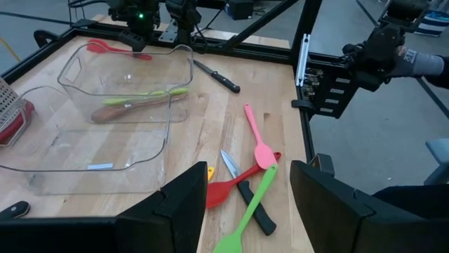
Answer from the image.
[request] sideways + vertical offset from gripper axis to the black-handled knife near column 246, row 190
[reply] right 1.0 inches and down 7.1 inches
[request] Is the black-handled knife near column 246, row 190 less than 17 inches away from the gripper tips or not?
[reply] yes
